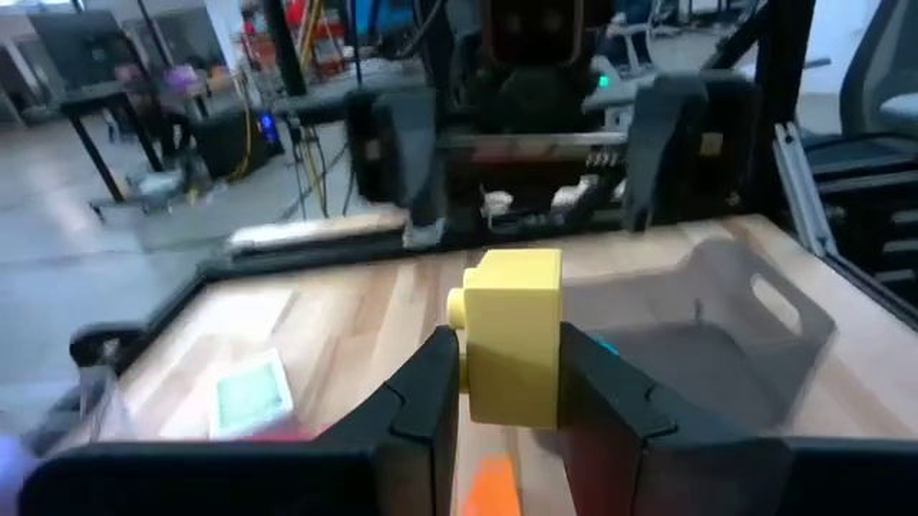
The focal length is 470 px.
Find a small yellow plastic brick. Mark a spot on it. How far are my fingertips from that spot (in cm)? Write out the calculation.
Where the fingertips would meet: pixel (506, 343), depth ≈ 11.0 cm
Small yellow plastic brick: pixel (505, 306), depth ≈ 9.2 cm
Forward = object depth − fingertip depth = 9.2 − 11.0 = -1.8 cm
Right of the fingertips ≈ -0.2 cm
Down from the fingertips ≈ -1.0 cm
Distance = √(forward² + right² + down²) = √((-1.8)² + (-0.2)² + (-1.0)²) = 2.1 cm
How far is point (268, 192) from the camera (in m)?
3.76
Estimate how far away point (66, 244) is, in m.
3.45
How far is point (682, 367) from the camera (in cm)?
35.8
